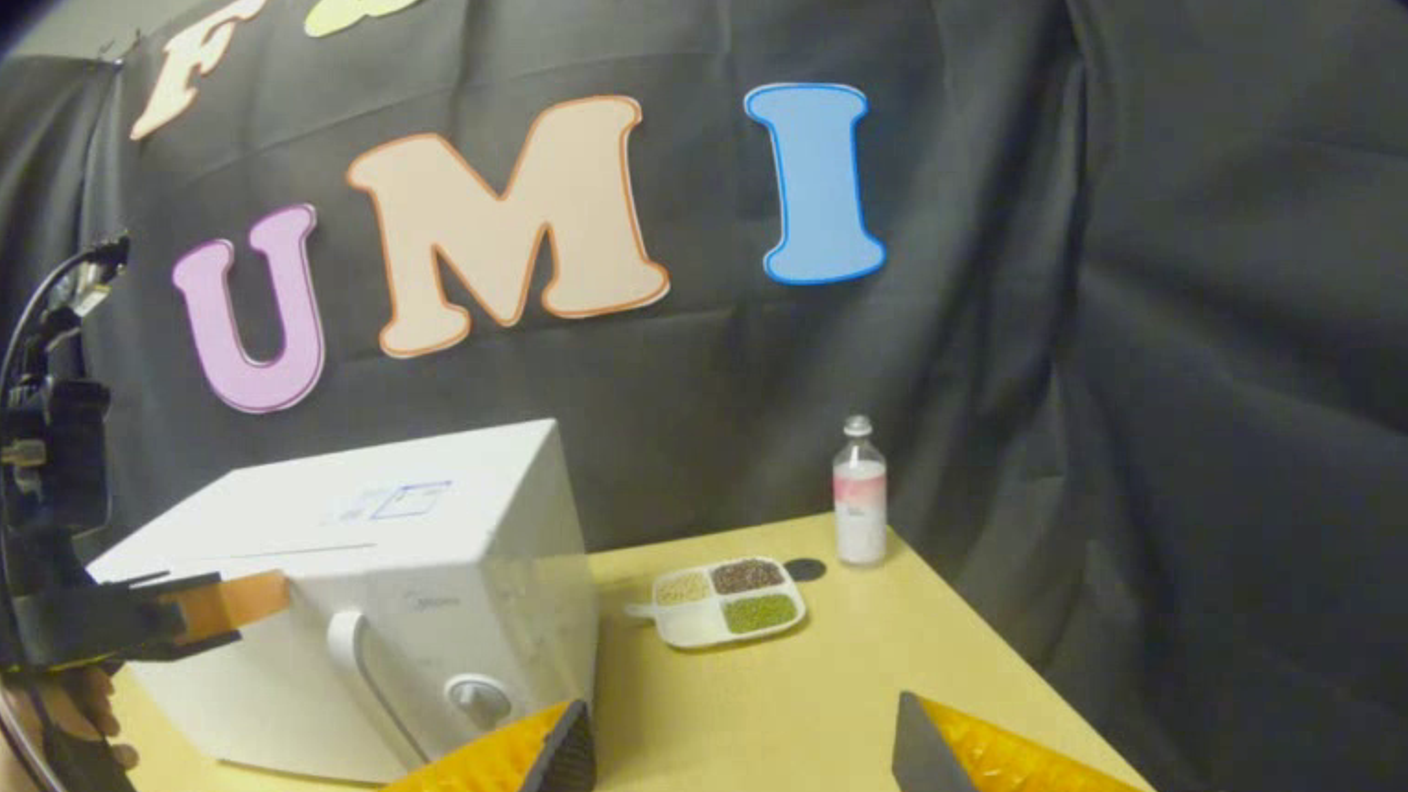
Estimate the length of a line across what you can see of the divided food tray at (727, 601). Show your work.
Actual size ≈ 16.4 cm
Edge pixels: (645, 618), (799, 589)
Size in pixels = √((799 − 645)² + (618 − 589)²) = 157 px
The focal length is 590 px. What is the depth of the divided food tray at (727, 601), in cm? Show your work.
Distance from the camera = focal length × actual size ÷ size in pixels = 590 × 16.4 ÷ 157 = 61.6 cm
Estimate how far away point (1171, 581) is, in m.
0.639
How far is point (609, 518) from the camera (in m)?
0.757
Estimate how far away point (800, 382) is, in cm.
73.3
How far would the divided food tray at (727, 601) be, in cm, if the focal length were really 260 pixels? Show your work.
Distance from the camera = focal length × actual size ÷ size in pixels = 260 × 16.4 ÷ 157 = 27.2 cm
